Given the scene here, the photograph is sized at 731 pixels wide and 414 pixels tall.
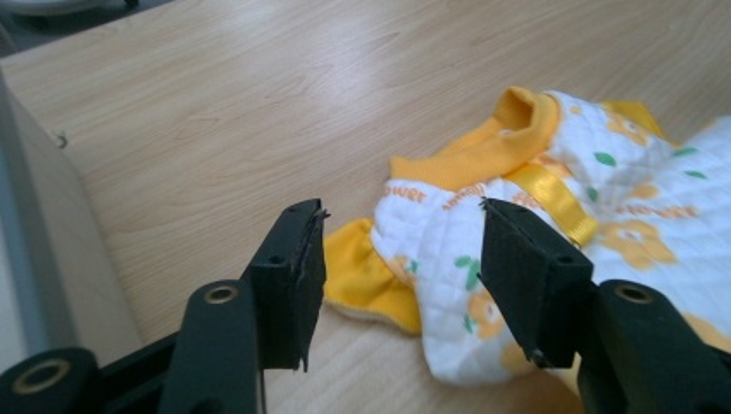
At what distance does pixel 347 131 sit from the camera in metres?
0.257

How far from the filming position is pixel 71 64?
0.308 m

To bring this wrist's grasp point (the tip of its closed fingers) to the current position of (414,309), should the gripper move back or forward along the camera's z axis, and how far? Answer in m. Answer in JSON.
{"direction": "forward", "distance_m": 0.063}

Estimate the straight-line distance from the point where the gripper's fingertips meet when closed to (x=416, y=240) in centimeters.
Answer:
7.3

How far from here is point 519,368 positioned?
145 millimetres

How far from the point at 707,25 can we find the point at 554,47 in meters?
0.142

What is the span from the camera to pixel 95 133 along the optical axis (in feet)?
0.855

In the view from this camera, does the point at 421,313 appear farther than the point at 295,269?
Yes

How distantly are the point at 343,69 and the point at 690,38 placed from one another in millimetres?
292

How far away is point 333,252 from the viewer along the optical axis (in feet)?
0.635

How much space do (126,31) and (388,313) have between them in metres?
0.347

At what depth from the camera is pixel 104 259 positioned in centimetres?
18.7

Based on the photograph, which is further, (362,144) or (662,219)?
(362,144)

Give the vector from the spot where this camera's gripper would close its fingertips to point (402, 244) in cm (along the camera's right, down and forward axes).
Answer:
(0.9, 1.1, 7.1)

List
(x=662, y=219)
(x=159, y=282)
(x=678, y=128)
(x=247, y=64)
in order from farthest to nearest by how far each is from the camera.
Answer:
(x=247, y=64) > (x=678, y=128) > (x=159, y=282) > (x=662, y=219)

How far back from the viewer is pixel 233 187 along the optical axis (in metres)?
0.231

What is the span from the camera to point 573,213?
0.194 metres

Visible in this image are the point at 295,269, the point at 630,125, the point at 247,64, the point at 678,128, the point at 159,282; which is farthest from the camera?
the point at 247,64

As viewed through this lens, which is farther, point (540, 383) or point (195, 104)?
point (195, 104)

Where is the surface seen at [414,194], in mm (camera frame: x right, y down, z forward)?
(26, -7, 201)

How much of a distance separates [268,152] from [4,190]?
0.142 meters

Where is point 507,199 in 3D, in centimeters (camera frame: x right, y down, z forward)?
(7.7, -0.4, 20.3)

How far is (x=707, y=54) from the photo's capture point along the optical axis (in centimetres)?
29.9

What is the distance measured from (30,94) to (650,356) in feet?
1.300

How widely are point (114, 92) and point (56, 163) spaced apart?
124 millimetres

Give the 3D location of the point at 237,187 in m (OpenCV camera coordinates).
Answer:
(-0.079, -0.012, 0.231)

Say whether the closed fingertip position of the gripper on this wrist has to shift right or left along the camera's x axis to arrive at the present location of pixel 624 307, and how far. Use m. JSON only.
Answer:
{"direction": "right", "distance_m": 0.033}
